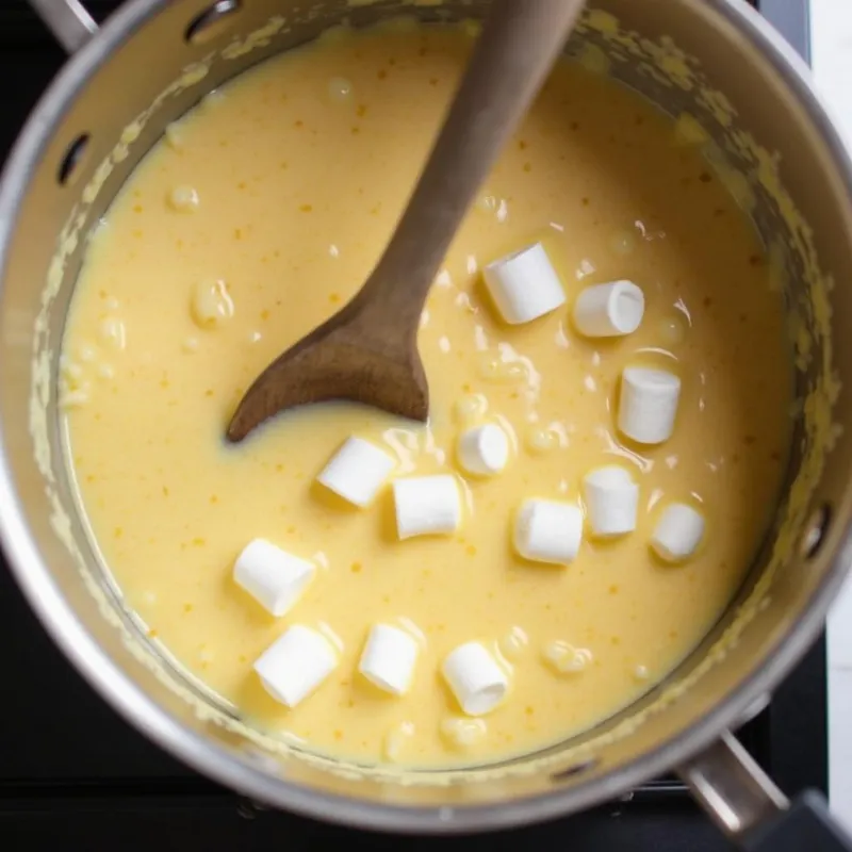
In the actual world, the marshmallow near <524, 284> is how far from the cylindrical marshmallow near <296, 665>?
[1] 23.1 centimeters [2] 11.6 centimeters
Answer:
[2]
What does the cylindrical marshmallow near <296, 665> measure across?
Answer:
1.6 centimeters
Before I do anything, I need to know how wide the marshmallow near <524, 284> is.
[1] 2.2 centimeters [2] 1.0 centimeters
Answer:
[1]
